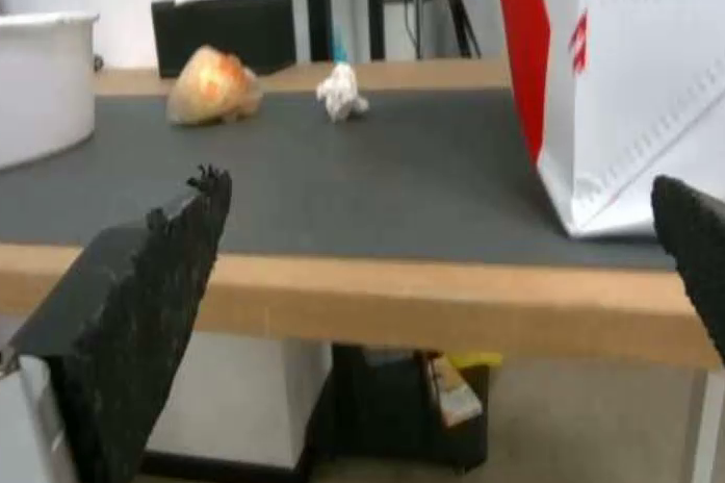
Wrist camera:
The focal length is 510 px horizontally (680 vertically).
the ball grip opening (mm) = 92
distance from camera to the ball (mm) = 527
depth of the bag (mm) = 237
